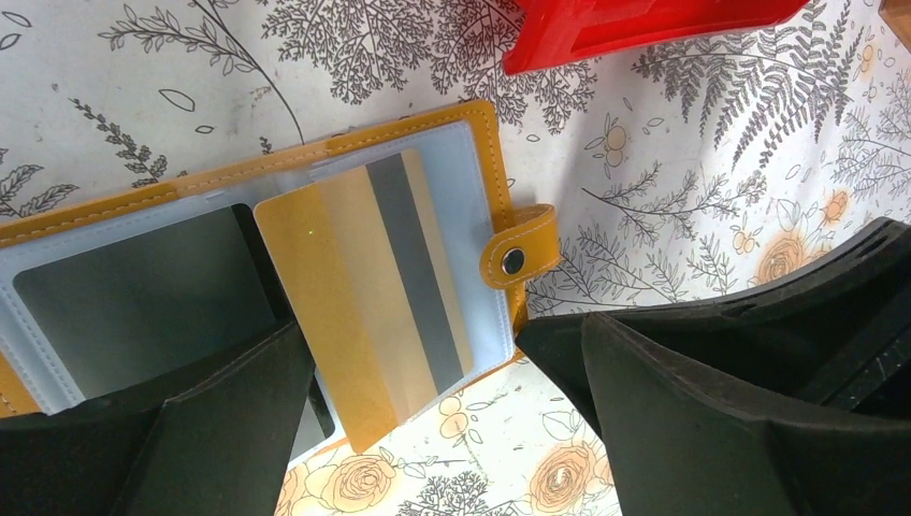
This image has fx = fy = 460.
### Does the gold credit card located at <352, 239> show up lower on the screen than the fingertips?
No

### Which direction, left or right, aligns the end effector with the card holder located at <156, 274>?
Left

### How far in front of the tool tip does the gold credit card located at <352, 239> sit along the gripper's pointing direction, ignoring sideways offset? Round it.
Around 0.01 meters

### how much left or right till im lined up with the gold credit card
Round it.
0.03 meters to the left

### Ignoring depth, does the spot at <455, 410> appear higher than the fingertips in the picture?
No

